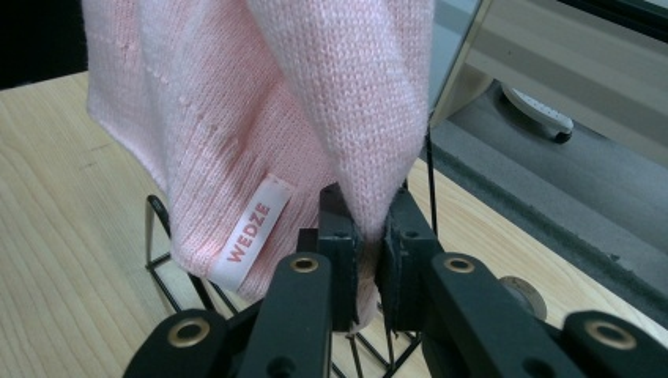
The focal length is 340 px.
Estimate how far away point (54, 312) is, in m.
0.246
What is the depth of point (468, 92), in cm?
155.6
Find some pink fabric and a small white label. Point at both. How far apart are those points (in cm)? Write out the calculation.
Pink fabric: pixel (244, 90), depth ≈ 11.4 cm
Small white label: pixel (256, 224), depth ≈ 12.9 cm
Offset in the image plane ≈ 4.6 cm
Depth offset = 12.9 - 11.4 = 1.5 cm
Total distance = √(offset in the image plane² + depth offset²) = √(4.6² + 1.5²) = 4.8 cm
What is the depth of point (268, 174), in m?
0.127
